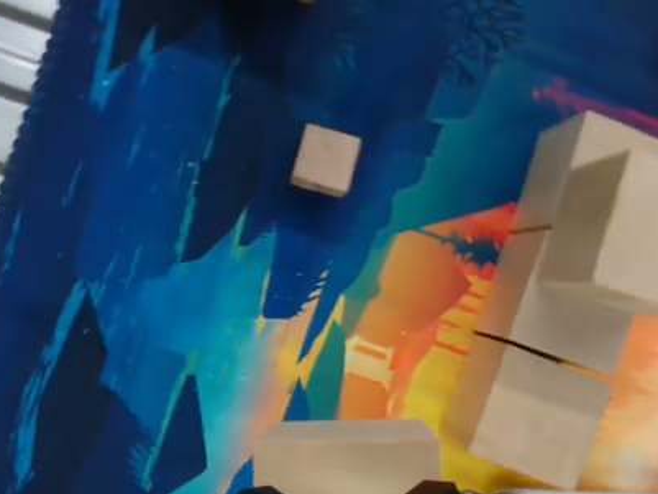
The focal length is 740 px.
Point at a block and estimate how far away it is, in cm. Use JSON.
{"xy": [330, 148], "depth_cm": 38.7}
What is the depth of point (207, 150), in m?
0.407
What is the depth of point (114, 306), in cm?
40.4
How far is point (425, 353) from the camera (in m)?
0.429
